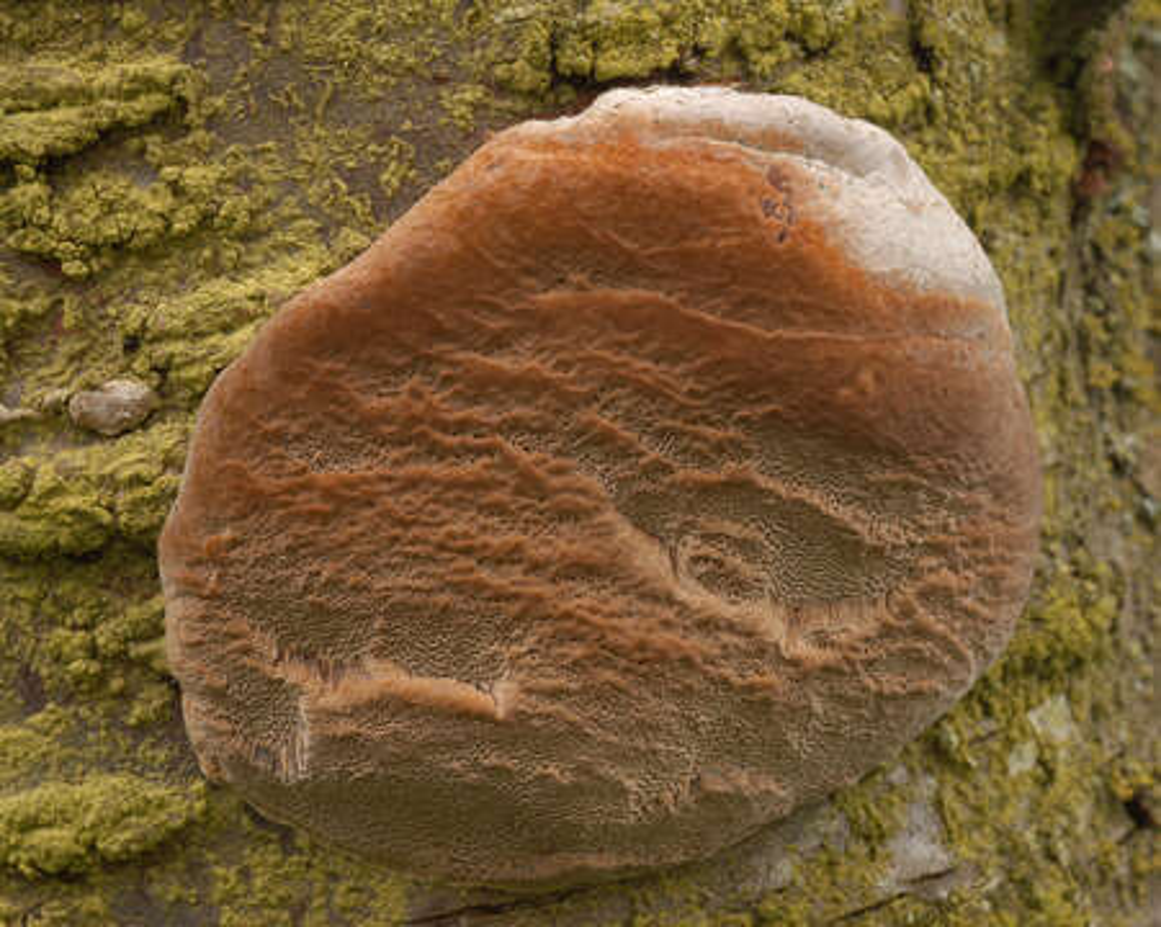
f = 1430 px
is the brown fungus cap over 0.046m wide

yes

I want to know how far the brown fungus cap is from the camera. Give it in m.

0.113m

